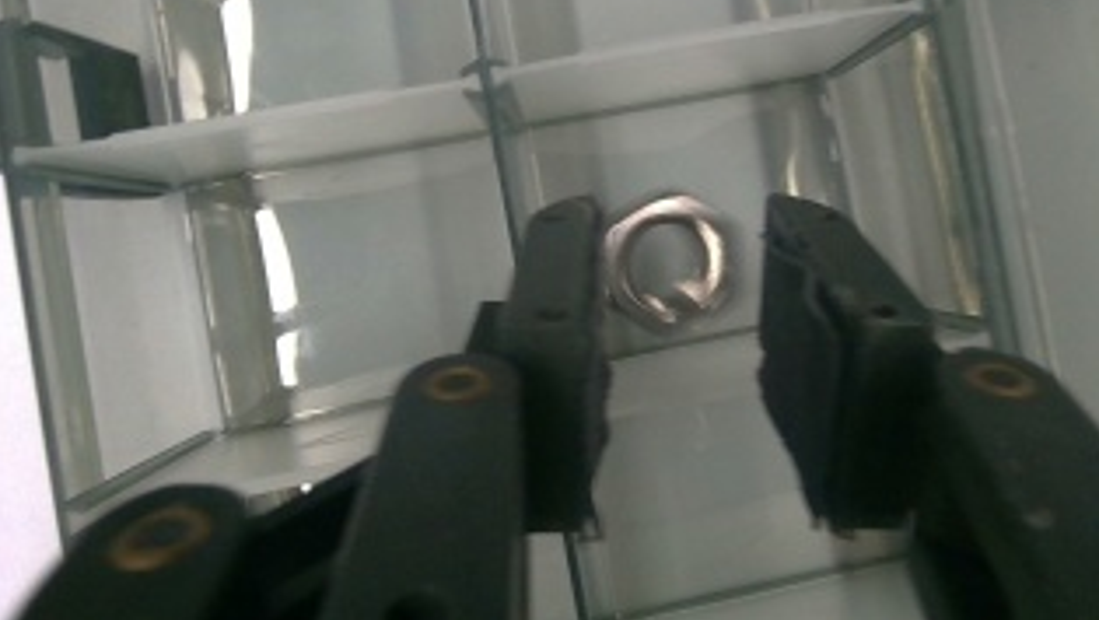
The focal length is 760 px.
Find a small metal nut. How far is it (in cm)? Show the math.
Pixel: (659, 310)
Opposite edges: (654, 201), (679, 324)
Span in the image = √((679 - 654)² + (324 - 201)²) = 126 px
Physical span ≈ 2.4 cm
Depth = focal length · physical span / span in the image = 760 · 2.4 / 126 = 14.5 cm
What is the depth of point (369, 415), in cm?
14.0
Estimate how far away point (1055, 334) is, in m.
0.147
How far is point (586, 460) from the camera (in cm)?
7.7
